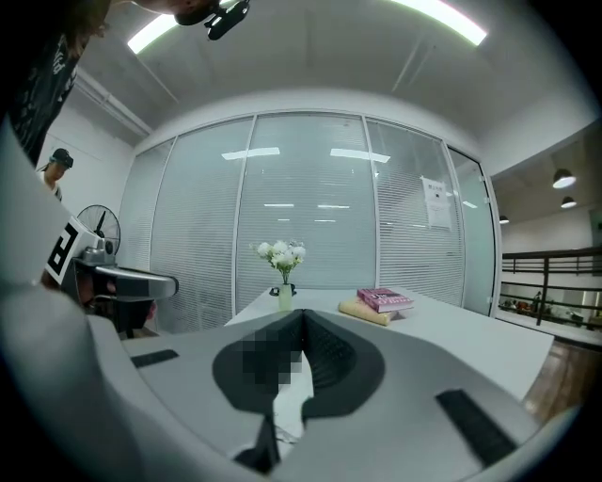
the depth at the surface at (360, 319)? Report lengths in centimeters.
49.8
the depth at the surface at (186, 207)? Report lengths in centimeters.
112.3
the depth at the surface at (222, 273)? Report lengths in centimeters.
105.8
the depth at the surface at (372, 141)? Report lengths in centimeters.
112.8
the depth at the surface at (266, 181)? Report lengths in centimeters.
110.6
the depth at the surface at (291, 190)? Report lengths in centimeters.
109.1
